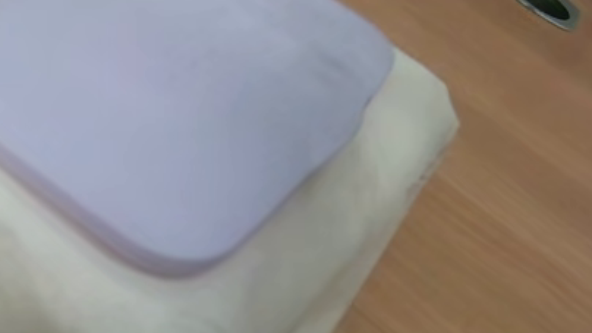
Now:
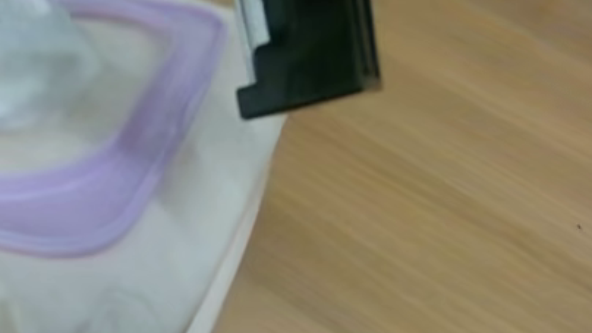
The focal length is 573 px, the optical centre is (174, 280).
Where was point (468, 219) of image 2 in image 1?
[505, 249]
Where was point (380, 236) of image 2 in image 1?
[418, 256]
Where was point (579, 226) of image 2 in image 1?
out of view
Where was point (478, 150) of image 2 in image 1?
[515, 181]
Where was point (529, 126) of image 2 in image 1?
[565, 165]
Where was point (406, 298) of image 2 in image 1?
[443, 323]
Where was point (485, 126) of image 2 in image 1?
[522, 159]
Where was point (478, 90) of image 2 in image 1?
[516, 122]
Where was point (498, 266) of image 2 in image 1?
[534, 301]
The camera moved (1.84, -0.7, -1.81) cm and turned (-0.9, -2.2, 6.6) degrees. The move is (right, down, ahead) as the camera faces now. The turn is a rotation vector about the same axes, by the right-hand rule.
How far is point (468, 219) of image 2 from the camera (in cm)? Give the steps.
In image 1: (505, 249)
Lens distortion: small
Without the rotation = (505, 249) rotated by (0.9, 2.2, -6.6) degrees = (529, 199)
Shift in x = 529 − 468 = 61 px
Pixels from centre = 529 − 174 = 355 px
Depth = (focal length × move right − pixels from centre × move ahead) / shift = (573 × 1.84 − 355 × (-1.81)) / 61 = (1054.32 − (-642.55)) / 61 = 1696.87 / 61 = 27.8 cm
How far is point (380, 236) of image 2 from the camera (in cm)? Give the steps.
In image 1: (418, 256)
Lens distortion: small
Without the rotation = (418, 256) rotated by (0.9, 2.2, -6.6) degrees = (440, 217)
Shift in x = 440 − 380 = 60 px
Pixels from centre = 440 − 174 = 266 px
Depth = (focal length × move right − pixels from centre × move ahead) / shift = (573 × 1.84 − 266 × (-1.81)) / 60 = (1054.32 − (-481.46)) / 60 = 1535.78 / 60 = 25.6 cm
